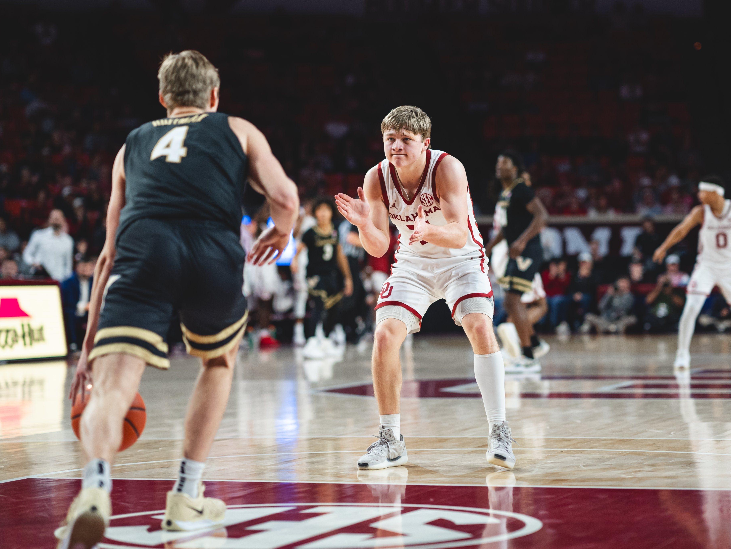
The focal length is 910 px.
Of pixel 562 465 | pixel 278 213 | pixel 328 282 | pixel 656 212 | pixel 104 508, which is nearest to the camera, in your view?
pixel 104 508

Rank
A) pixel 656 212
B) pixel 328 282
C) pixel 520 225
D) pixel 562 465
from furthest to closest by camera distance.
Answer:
pixel 656 212 > pixel 328 282 > pixel 520 225 > pixel 562 465

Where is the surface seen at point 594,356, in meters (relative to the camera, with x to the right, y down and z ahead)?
(2.89, 1.03, 11.46)

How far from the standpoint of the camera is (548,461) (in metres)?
4.38

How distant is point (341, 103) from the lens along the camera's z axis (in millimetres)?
23270

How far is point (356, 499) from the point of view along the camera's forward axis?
3.61 metres

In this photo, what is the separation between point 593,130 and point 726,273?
13.1 metres

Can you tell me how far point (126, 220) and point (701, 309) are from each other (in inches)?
593

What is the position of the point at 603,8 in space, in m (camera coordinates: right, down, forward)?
(6.33, -7.06, 24.18)

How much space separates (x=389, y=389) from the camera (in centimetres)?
455

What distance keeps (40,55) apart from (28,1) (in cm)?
201

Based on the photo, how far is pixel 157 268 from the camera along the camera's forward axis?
3.02m

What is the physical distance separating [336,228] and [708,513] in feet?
30.2

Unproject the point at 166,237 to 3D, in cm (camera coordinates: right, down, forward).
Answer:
(-67, -13, 305)

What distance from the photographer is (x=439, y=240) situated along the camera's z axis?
431cm

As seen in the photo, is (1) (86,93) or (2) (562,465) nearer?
(2) (562,465)

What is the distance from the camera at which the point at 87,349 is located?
127 inches

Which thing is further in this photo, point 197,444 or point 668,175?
point 668,175

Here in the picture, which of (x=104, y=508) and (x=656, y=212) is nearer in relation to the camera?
(x=104, y=508)

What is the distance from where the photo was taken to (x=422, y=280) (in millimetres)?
4768

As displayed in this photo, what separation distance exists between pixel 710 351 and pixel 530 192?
4206 mm

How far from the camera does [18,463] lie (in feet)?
15.4

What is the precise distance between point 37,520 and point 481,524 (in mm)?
1618
